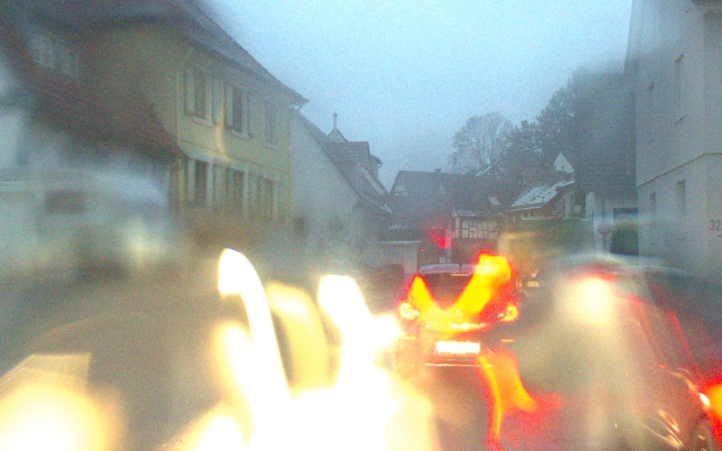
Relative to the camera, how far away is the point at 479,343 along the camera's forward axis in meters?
11.4

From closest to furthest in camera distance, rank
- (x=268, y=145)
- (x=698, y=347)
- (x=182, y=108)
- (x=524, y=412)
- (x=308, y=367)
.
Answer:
1. (x=698, y=347)
2. (x=524, y=412)
3. (x=308, y=367)
4. (x=182, y=108)
5. (x=268, y=145)

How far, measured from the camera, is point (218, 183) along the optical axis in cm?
3235

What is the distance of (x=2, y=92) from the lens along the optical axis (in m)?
22.6

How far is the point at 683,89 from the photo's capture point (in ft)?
72.1

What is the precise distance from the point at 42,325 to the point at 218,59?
16856 millimetres

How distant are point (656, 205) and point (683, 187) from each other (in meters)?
3.31

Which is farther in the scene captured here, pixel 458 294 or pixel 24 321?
pixel 24 321

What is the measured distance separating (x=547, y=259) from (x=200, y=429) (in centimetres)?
1400

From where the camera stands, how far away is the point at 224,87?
33.3 metres

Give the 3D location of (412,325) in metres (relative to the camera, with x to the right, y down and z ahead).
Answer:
(0.62, 1.14, 11.65)

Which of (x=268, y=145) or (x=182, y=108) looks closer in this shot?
(x=182, y=108)

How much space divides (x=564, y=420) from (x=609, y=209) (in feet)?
96.8

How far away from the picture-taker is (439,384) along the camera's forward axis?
11460 millimetres

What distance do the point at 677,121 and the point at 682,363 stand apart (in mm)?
16928

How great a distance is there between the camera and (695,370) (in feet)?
20.1

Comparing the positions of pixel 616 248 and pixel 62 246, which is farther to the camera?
pixel 616 248

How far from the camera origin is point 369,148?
58.9 metres

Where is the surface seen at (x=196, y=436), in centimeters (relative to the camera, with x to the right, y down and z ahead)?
(-142, 174, 846)

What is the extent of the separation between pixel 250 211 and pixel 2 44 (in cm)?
1316

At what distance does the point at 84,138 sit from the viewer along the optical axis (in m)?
24.8

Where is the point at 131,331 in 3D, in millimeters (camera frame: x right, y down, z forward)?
(-3739, 1657, 16173)

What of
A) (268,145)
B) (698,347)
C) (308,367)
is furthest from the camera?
(268,145)
